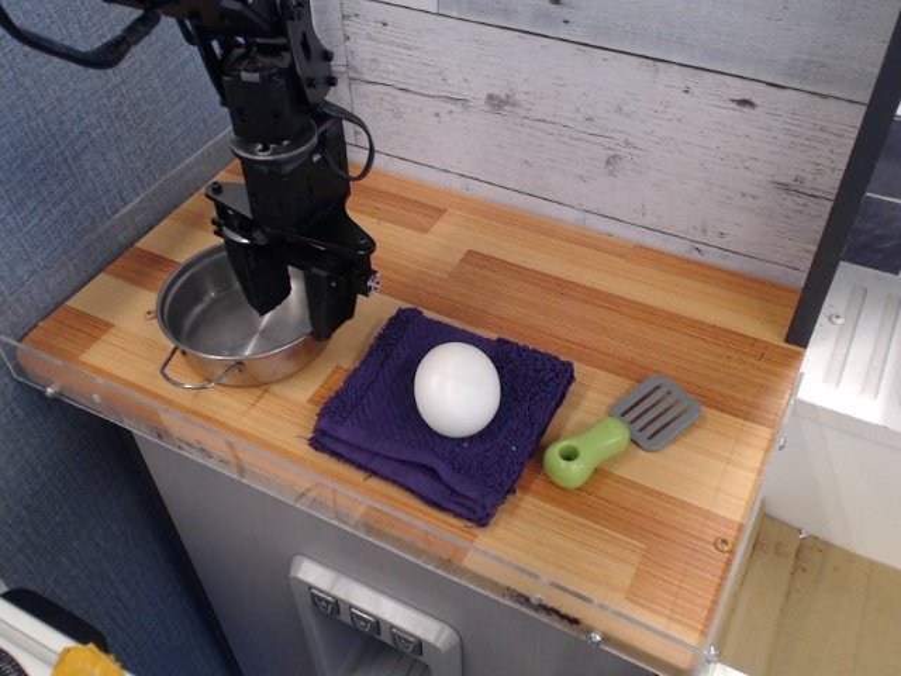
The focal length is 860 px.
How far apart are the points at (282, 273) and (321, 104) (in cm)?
11.4
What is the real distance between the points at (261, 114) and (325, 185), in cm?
5.4
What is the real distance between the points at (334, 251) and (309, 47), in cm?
9.7
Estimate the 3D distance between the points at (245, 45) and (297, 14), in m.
0.046
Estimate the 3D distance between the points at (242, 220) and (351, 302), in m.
0.069
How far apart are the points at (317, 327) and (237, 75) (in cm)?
13.4
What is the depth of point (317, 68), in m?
0.374
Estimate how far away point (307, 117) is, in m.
0.392
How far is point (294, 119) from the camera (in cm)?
37.7
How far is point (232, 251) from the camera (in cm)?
44.0
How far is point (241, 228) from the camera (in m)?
0.437
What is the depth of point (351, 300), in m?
0.450
